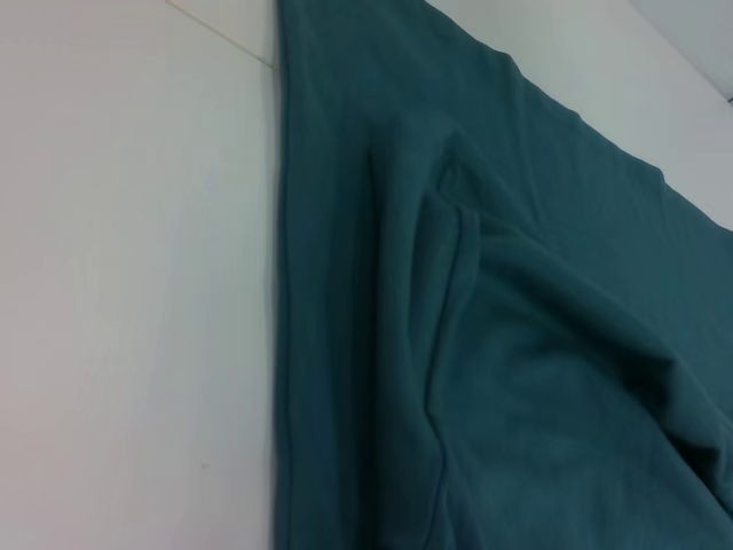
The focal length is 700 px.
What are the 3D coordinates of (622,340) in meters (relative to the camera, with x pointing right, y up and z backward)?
(0.119, -0.027, -0.318)

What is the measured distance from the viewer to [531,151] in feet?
1.423

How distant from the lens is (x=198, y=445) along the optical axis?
0.605 feet

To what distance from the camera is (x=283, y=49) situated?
30.7 centimetres

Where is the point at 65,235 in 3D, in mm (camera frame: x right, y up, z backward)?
(-79, 12, -189)

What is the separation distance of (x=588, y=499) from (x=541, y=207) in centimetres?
17.5

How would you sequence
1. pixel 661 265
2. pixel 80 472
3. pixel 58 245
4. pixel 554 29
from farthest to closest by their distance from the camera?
pixel 554 29
pixel 661 265
pixel 58 245
pixel 80 472

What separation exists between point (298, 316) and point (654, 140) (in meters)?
0.525

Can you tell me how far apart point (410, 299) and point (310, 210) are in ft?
0.161

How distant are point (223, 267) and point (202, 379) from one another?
0.135ft

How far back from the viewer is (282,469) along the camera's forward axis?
19.7cm

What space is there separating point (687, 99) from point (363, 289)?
2.397 feet

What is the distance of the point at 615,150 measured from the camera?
54.0 centimetres

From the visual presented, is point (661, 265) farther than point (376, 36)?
Yes

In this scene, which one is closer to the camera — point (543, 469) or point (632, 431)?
point (543, 469)

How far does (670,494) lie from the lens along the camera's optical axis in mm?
329

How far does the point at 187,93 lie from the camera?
9.89 inches

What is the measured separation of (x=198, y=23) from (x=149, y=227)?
0.110 meters

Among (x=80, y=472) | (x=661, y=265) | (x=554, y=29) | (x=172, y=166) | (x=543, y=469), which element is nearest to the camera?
(x=80, y=472)

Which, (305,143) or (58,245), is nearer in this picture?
(58,245)

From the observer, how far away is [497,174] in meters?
0.354

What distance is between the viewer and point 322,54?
12.64 inches

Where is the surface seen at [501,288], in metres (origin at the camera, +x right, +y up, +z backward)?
(0.062, -0.003, -0.305)
